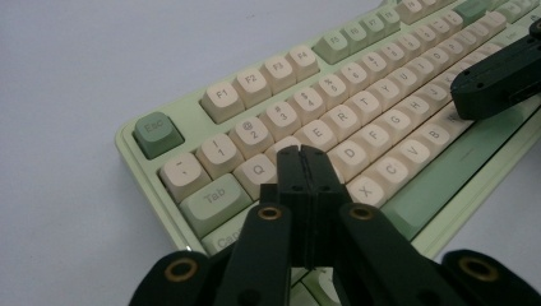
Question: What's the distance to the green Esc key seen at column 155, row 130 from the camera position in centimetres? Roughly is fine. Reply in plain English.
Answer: From the viewpoint of this photo, the green Esc key seen at column 155, row 130 is 13 centimeters away.

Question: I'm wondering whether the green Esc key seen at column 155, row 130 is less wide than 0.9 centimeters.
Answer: Nope.

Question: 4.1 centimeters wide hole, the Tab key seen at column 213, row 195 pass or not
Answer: Yep.

